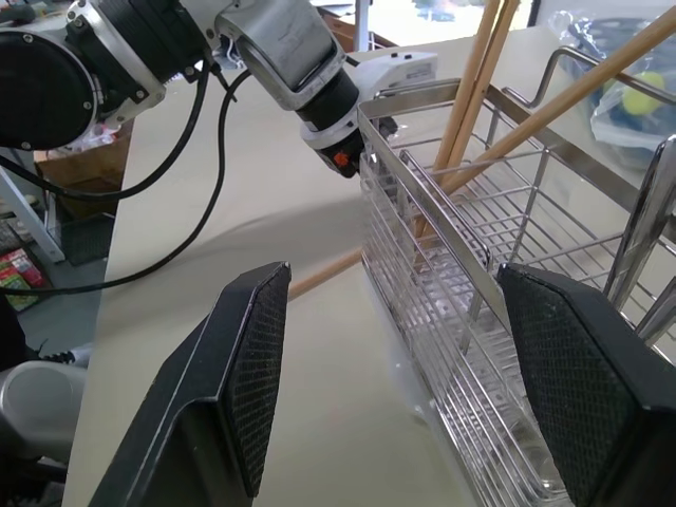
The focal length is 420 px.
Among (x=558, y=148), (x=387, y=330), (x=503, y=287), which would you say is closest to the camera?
(x=503, y=287)

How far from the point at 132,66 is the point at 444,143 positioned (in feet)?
0.641

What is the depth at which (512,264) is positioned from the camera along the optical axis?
9.9 centimetres

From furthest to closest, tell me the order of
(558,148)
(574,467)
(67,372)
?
(67,372) → (558,148) → (574,467)

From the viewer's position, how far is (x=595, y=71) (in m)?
0.168

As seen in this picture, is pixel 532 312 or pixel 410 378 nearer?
pixel 532 312

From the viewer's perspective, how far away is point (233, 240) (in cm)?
37.2

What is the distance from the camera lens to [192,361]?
0.208 ft

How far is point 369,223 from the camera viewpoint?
0.956 ft

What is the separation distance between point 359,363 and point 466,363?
0.354 ft

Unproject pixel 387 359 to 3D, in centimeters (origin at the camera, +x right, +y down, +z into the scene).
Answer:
(3.7, 7.2, 28.3)

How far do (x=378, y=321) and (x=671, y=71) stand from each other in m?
0.383

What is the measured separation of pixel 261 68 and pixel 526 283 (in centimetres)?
23.6

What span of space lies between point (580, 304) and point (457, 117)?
0.205m

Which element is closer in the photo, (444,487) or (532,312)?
(532,312)

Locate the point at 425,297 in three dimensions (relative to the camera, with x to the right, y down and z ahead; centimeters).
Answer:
(5.1, 2.4, 23.0)

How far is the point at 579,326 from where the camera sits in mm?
68

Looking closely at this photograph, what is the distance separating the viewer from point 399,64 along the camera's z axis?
1.016 ft

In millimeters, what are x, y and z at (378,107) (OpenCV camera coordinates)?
(27, -84, 238)

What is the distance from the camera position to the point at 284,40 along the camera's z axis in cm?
25.8

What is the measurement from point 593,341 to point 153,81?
0.277 meters

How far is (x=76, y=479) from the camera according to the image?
239 mm
